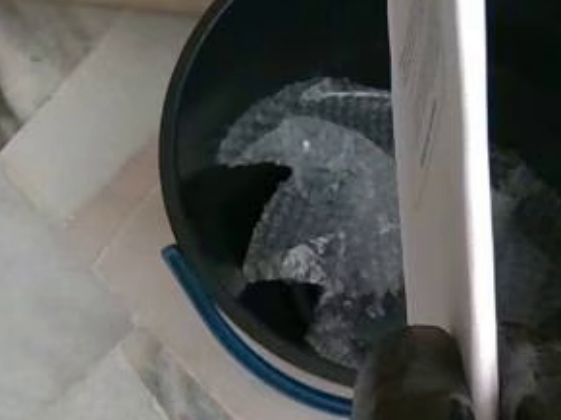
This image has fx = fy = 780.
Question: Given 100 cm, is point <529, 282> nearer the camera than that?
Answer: Yep.

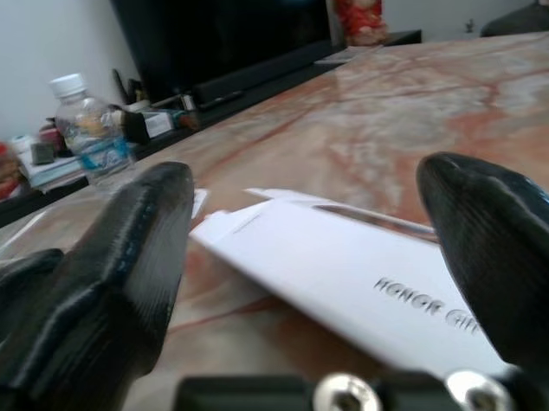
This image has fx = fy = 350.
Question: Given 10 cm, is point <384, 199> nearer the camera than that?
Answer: Nope.

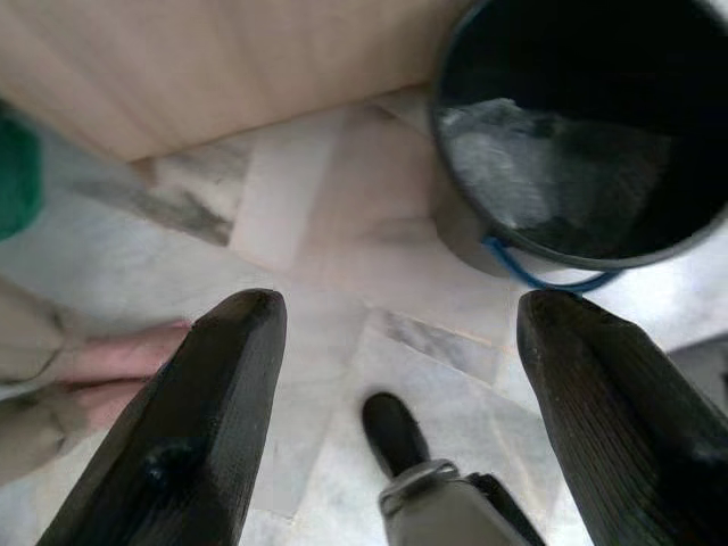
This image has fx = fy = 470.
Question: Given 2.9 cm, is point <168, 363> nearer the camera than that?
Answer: Nope.

